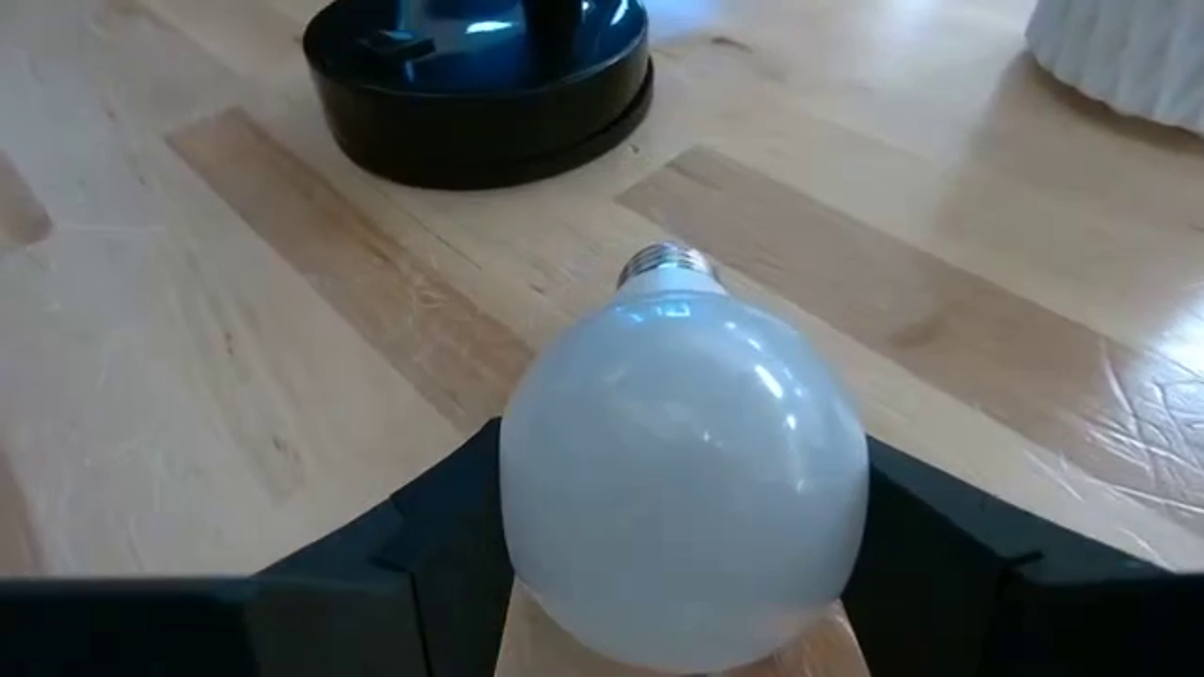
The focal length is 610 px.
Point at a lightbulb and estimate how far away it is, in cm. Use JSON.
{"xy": [687, 467], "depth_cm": 7.3}
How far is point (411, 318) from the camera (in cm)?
16.9
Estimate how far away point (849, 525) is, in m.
0.078
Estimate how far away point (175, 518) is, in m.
0.137
